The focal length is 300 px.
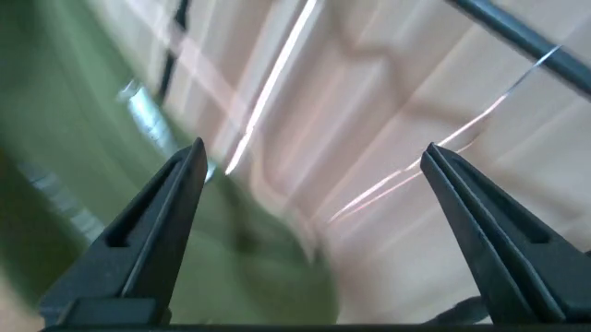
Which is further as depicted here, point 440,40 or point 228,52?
point 228,52

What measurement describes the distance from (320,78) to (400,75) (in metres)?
0.157

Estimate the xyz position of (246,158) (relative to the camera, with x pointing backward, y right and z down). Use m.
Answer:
(-0.849, -0.139, -0.028)

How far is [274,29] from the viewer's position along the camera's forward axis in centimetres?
59.5

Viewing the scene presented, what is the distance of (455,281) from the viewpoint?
0.693 m

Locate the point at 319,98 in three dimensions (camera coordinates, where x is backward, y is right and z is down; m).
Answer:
(-0.645, 0.053, -0.152)

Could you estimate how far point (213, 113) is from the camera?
82.0 centimetres

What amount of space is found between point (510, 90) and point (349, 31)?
0.283 metres

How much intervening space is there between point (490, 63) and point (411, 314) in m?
0.667

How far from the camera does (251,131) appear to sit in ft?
2.562

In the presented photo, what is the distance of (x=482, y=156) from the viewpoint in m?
0.532

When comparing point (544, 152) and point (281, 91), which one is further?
point (281, 91)

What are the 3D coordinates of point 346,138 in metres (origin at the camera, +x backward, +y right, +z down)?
(-0.669, 0.117, -0.066)

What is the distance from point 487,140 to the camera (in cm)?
51.9

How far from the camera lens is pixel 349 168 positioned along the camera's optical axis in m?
0.696

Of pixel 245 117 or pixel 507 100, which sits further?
pixel 245 117

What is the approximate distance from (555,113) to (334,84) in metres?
0.369

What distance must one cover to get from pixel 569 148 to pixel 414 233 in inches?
12.98

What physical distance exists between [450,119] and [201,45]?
59.3cm

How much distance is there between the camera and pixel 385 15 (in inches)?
20.06

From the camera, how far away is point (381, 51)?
1.795ft
